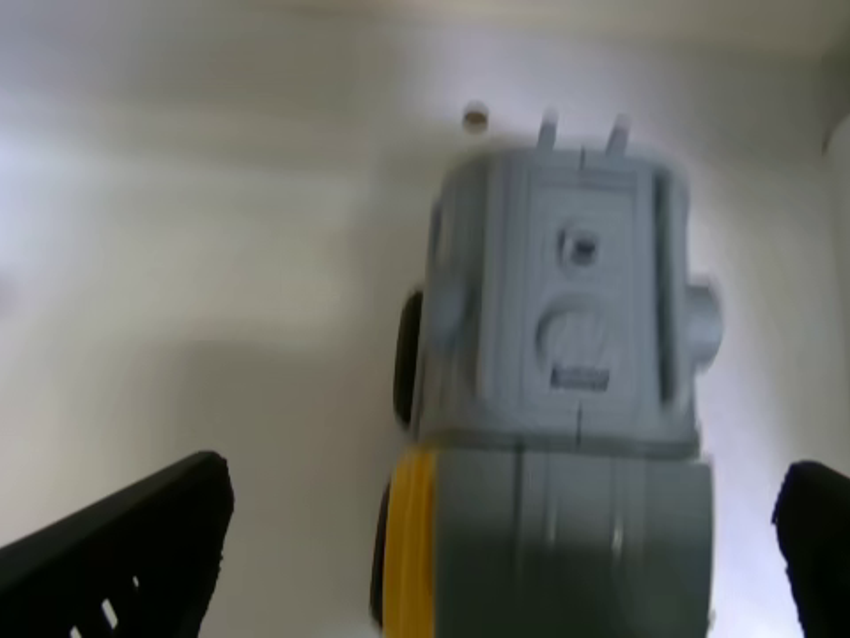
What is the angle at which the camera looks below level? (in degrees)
71
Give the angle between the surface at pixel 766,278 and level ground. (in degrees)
0
